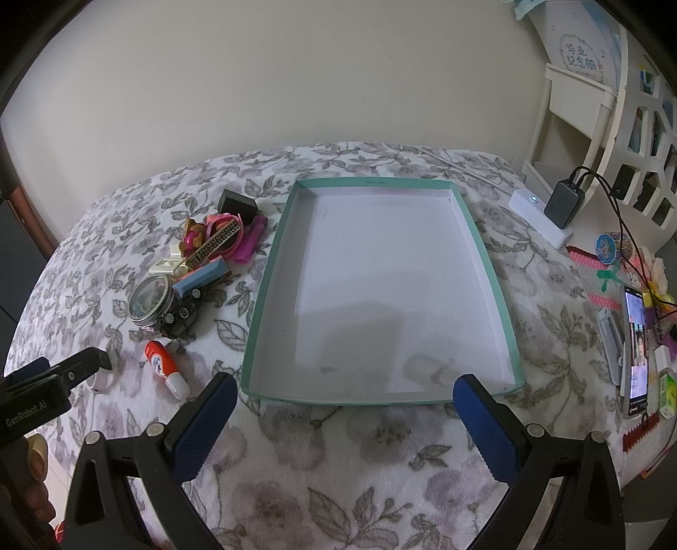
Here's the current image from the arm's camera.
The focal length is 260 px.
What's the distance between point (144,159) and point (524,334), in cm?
92.6cm.
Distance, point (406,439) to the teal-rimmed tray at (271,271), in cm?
20.5cm.
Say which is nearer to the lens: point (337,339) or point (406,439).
Point (406,439).
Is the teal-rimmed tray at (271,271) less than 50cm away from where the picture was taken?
Yes.
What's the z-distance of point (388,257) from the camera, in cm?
28.9cm.
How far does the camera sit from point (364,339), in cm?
23.5cm.
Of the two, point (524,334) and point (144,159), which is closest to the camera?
Point (524,334).
